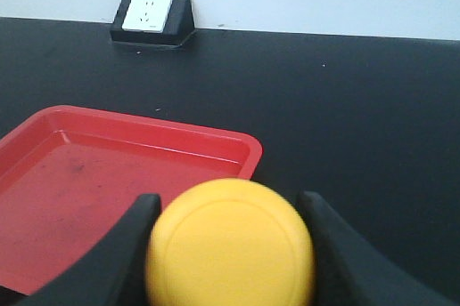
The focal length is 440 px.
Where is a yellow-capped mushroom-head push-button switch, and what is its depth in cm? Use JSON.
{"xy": [231, 275], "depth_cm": 8.4}
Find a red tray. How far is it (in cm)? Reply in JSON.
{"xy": [28, 206], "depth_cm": 50.2}
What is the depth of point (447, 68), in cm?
69.6
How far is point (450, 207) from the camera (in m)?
0.46
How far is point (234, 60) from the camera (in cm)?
77.9
